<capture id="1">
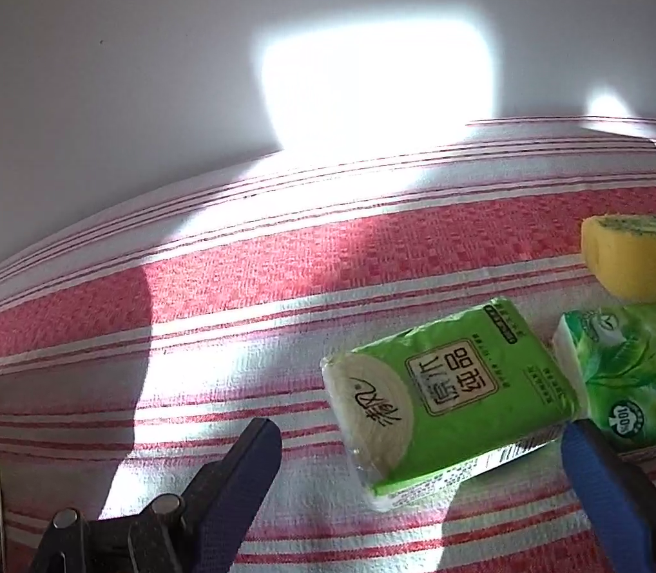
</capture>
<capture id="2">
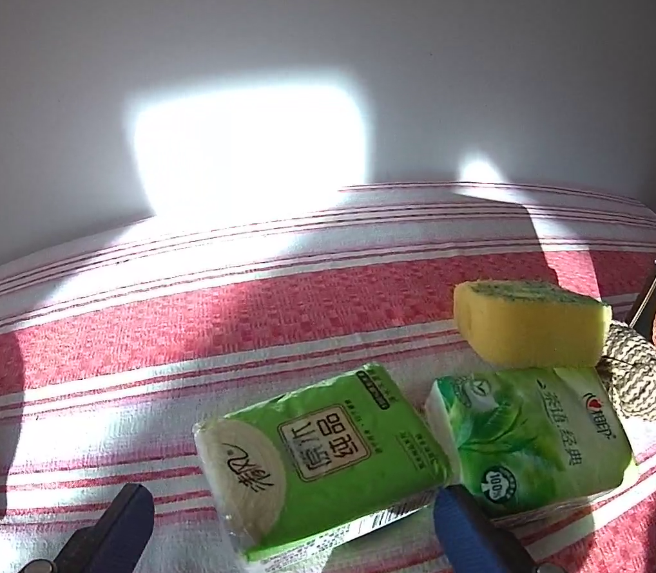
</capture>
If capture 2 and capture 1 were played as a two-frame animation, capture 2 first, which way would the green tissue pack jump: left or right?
right
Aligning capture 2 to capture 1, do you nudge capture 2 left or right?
right
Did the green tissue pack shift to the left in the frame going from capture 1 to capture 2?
yes
